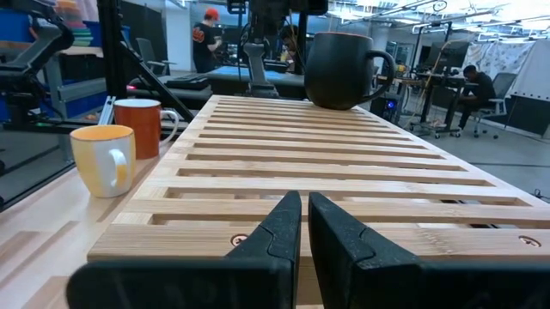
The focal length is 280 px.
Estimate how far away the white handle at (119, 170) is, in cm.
45.9
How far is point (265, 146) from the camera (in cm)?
25.2
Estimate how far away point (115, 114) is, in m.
0.579
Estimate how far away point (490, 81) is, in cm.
420.8
